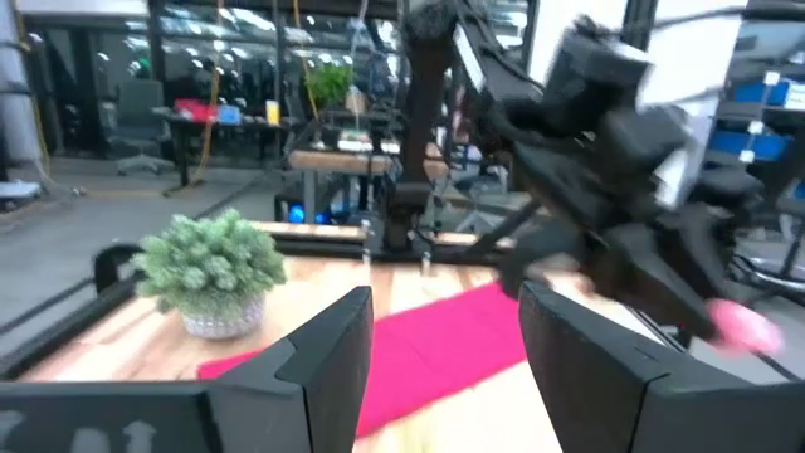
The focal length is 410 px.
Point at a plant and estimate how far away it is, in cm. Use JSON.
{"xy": [209, 263], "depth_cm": 42.2}
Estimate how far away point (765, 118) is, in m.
4.087
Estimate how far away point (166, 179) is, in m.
4.333
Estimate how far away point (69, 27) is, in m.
3.950
